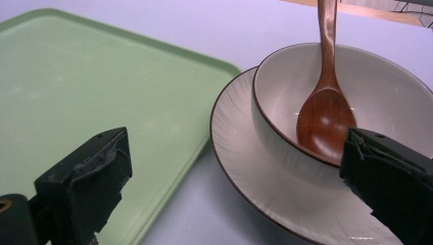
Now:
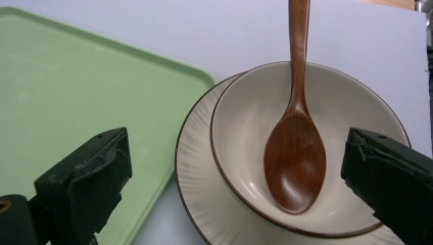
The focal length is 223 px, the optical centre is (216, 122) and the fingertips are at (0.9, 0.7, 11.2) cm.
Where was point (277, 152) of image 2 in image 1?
[308, 124]
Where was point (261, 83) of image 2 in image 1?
[293, 61]
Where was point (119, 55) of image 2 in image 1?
[150, 50]
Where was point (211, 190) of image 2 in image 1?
[243, 161]
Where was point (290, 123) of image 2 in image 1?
[321, 95]
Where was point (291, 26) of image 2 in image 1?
[320, 12]
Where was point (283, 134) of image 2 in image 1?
[314, 106]
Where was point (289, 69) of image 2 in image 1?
[319, 50]
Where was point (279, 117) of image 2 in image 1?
[310, 91]
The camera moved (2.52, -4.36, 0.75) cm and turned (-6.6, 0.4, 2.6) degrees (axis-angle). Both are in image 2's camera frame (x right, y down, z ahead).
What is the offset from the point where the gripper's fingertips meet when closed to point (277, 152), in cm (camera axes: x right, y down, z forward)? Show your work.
In image 1: (308, 124)
Lens distortion: small
Corrected for the turn = (308, 124) rotated by (6.6, -0.4, -2.6) degrees = (306, 94)
Parallax in y = 94 - 152 = -58 px
Pixels from centre = 94 - 122 = -28 px
Depth = (focal length × move down - pixels from centre × move ahead) / parallax = (223 × (-4.36) - (-28) × 0.75) / (-58) = (-972.28 - (-21)) / (-58) = -951.28 / (-58) = 16.4 cm
Right of the camera = (x - centre x) × depth / focal length = (277 - 216) × 16.4 / 223 = 4.5 cm
Down from the camera = (y - centre y) × depth / focal length = (152 - 122) × 16.4 / 223 = 2.2 cm
From the fingertips = (right, down, depth) - fingertips = (4.5, 2.2, 16.4) - (0.9, 0.7, 11.2) = (3.6, 1.5, 5.2) cm
Would closing now pinch that exact spot? no
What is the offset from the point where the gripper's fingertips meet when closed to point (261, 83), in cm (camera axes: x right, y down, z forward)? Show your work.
In image 1: (293, 61)
Lens distortion: small
Corrected for the turn = (293, 61) rotated by (6.6, -0.4, -2.6) degrees = (291, 29)
Parallax in y = 29 - 83 = -54 px
Pixels from centre = 29 - 122 = -93 px
Depth = (focal length × move down - pixels from centre × move ahead) / parallax = (223 × (-4.36) - (-93) × 0.75) / (-54) = (-972.28 - (-69.75)) / (-54) = -902.53 / (-54) = 16.7 cm
Right of the camera = (x - centre x) × depth / focal length = (261 - 216) × 16.7 / 223 = 3.4 cm
Down from the camera = (y - centre y) × depth / focal length = (83 - 122) × 16.7 / 223 = -2.9 cm
From the fingertips = (right, down, depth) - fingertips = (3.4, -2.9, 16.7) - (0.9, 0.7, 11.2) = (2.5, -3.6, 5.5) cm
Would closing now pinch that exact spot? no
